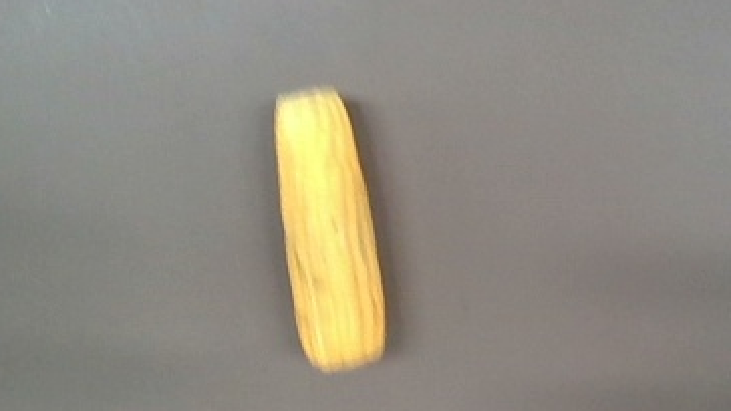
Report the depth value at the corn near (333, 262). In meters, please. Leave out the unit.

0.430

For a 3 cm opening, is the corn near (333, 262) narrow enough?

No.

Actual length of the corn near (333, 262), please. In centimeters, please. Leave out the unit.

15.6

